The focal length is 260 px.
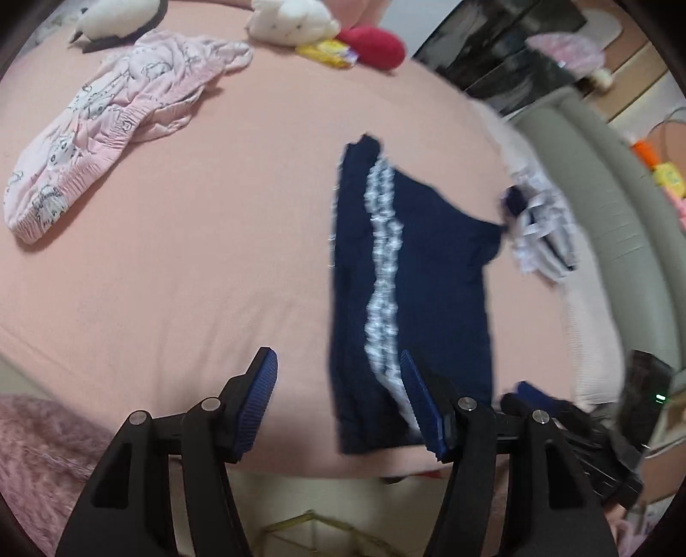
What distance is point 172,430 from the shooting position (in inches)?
2.41

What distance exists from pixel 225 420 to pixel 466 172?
503mm

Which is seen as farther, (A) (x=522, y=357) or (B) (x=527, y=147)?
(B) (x=527, y=147)

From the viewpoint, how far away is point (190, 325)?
0.128m

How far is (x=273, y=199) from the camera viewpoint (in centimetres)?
19.0

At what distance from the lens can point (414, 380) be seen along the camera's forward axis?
0.299 feet

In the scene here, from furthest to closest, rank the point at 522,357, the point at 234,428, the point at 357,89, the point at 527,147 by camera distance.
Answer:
the point at 527,147, the point at 357,89, the point at 522,357, the point at 234,428

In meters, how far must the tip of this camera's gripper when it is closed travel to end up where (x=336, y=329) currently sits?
0.037

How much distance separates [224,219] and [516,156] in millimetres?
999

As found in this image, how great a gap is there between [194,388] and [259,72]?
0.383 m

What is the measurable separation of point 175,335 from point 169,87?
229mm

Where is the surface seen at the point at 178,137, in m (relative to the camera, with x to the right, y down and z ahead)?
(-0.135, -0.124, 0.171)

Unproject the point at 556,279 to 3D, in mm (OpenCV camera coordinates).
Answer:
(452, -7, 409)

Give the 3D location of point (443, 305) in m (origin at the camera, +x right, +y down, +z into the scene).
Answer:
(0.094, 0.019, 0.220)

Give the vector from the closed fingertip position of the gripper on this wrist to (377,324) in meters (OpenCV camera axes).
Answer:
(0.027, -0.007, 0.044)

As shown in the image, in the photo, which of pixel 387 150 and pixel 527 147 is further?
pixel 527 147

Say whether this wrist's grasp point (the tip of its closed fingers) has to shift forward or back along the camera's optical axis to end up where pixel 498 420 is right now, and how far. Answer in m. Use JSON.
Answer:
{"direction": "back", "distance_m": 0.064}

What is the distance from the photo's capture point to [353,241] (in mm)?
198

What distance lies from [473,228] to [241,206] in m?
0.265

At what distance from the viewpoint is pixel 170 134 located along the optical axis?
16.9 cm

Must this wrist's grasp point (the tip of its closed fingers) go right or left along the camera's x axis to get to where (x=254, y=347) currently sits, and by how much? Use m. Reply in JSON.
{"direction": "left", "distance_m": 0.046}

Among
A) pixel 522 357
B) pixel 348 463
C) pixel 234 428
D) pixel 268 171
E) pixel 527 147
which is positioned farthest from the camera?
pixel 527 147

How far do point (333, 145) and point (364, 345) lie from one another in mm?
210

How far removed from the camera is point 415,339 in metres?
0.189

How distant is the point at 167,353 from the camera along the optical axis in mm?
116

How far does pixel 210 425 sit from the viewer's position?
2.44 inches
